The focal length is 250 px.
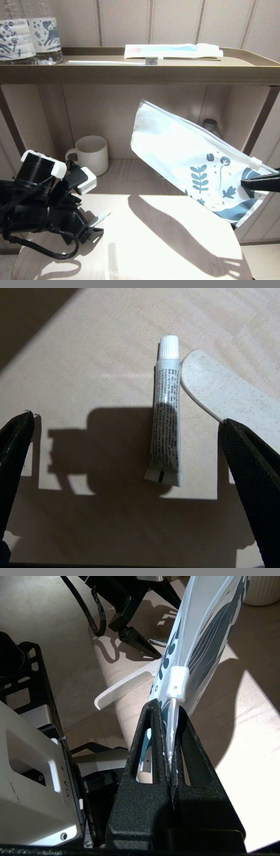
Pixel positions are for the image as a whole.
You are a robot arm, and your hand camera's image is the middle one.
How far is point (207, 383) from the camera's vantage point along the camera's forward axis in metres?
0.129

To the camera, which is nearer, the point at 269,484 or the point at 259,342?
the point at 269,484

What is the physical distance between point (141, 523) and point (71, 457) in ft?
0.161

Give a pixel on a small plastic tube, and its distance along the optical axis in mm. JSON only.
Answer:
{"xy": [167, 416], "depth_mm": 122}

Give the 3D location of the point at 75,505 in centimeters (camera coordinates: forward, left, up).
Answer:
(12.5, 3.3, -4.0)

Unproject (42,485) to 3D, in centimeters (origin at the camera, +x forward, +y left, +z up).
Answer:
(12.4, 5.0, -3.0)

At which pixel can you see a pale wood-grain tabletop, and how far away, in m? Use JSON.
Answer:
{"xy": [99, 345], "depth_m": 0.128}

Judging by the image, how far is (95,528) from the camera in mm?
126

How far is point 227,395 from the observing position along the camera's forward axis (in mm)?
129

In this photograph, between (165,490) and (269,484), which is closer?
(269,484)

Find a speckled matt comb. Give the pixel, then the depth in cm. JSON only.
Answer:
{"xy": [250, 408], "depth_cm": 13.0}

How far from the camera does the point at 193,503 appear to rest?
0.423ft

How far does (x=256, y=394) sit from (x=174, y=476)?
0.185 ft

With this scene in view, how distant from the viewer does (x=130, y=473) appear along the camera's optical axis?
12.7cm

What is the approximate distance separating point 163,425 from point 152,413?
0.011m

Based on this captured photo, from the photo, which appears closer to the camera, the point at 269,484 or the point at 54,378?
the point at 269,484

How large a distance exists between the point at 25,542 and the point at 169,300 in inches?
5.72

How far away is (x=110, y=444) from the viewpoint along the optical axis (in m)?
0.127

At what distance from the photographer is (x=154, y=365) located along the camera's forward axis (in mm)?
129

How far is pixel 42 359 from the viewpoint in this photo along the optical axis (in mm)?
126
